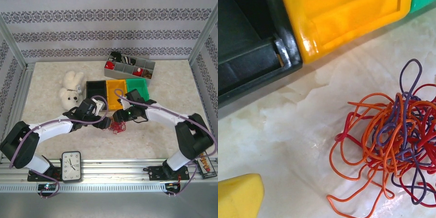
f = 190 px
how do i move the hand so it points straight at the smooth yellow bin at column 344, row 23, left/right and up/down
left: 0.2 inches, then up: 2.8 inches
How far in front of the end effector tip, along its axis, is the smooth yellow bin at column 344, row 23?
3.8 inches
